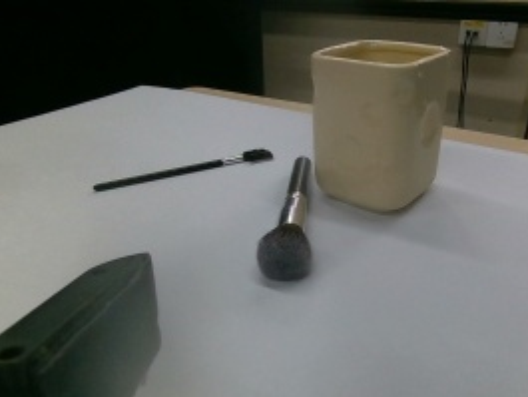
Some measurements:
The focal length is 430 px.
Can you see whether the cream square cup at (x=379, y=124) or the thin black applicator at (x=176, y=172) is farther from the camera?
Probably the thin black applicator.

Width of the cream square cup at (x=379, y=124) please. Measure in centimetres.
Best guess: 9.4 centimetres.

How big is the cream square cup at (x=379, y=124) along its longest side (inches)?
I make the cream square cup at (x=379, y=124) about 5.4 inches.

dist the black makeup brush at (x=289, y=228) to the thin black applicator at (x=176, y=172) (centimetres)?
18.2 centimetres or so.

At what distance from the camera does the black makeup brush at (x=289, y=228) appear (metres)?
Depth: 0.269 metres.

